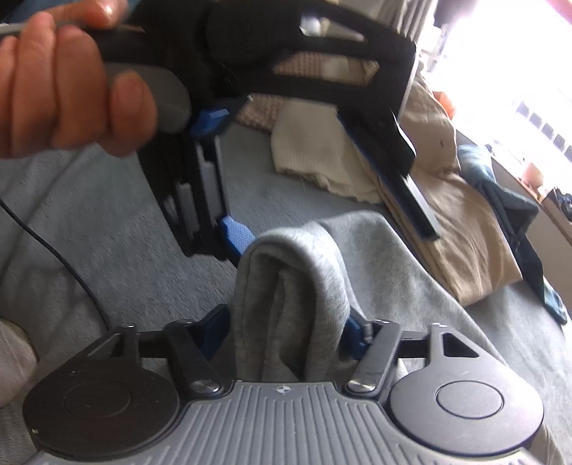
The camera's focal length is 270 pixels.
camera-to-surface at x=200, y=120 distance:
0.096m
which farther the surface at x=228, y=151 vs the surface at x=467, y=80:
The surface at x=467, y=80
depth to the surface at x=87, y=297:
0.153m
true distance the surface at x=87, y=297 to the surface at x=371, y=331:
0.185m
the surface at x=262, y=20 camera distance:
0.071m
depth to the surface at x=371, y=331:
0.092m
